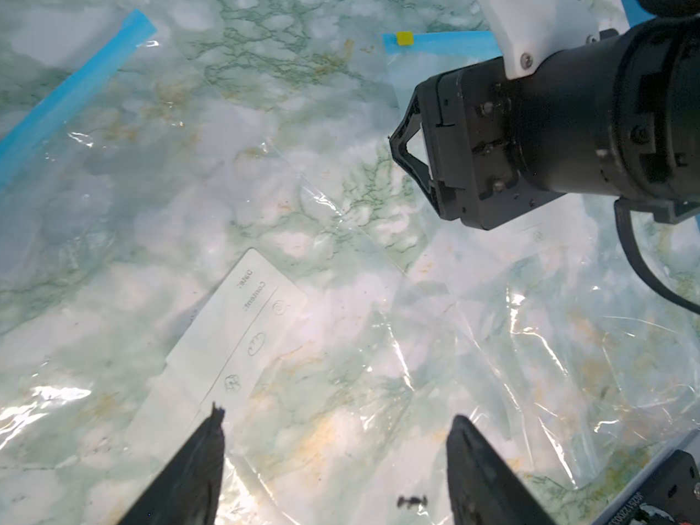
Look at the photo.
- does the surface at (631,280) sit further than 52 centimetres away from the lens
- no
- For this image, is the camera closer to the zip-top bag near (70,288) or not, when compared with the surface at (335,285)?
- yes
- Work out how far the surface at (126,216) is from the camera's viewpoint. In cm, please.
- I'd say 21.5 centimetres.
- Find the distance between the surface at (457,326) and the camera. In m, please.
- It's about 0.312 metres away.
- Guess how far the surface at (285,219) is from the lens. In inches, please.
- 10.0 inches.
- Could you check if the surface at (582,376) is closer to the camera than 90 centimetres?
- yes
